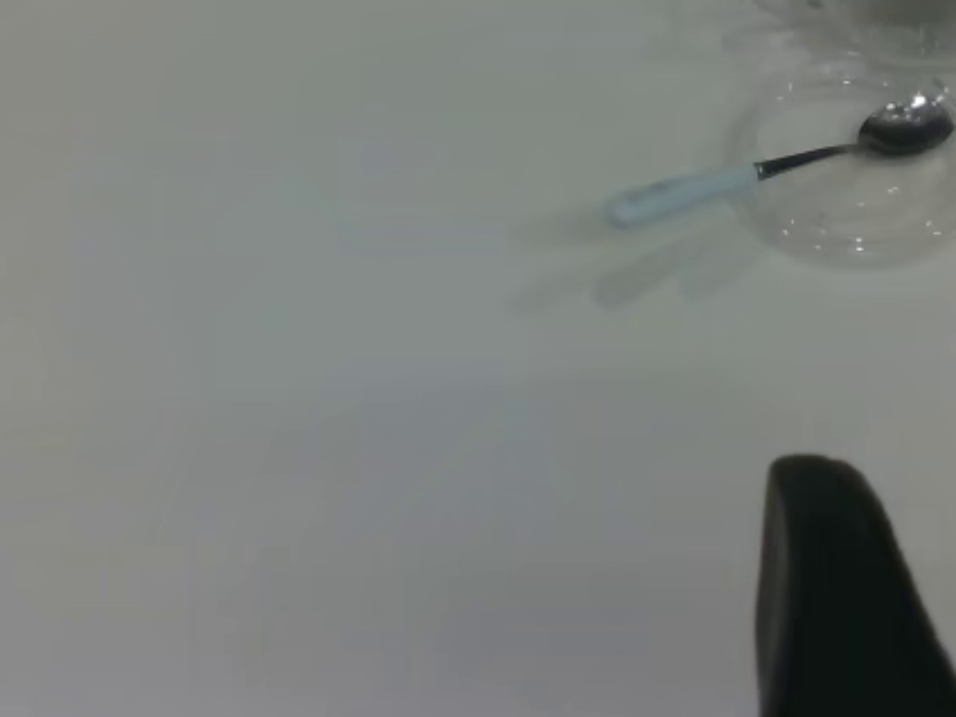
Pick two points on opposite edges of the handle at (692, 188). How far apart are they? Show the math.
True size ≈ 5.5 cm
Opposite edges: (610, 215), (753, 168)
Size in pixels = √((753 − 610)² + (215 − 168)²) = 151 px
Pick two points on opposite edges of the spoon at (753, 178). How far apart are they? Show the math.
True size ≈ 13.1 cm
Opposite edges: (614, 225), (950, 113)
Size in pixels = √((950 − 614)² + (225 − 113)²) = 354 px
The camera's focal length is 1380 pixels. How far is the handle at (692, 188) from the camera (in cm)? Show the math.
Depth = focal length × true size / size in pixels = 1380 × 5.5 / 151 = 50.3 cm
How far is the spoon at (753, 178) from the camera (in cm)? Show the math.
Depth = focal length × true size / size in pixels = 1380 × 13.1 / 354 = 51.1 cm
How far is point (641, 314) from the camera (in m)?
0.461
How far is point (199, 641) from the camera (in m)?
0.401
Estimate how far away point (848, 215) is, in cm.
48.1
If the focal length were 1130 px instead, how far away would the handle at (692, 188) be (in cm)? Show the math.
Depth = focal length × true size / size in pixels = 1130 × 5.5 / 151 = 41.2 cm
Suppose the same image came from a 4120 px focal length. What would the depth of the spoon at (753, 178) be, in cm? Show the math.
Depth = focal length × true size / size in pixels = 4120 × 13.1 / 354 = 152.5 cm
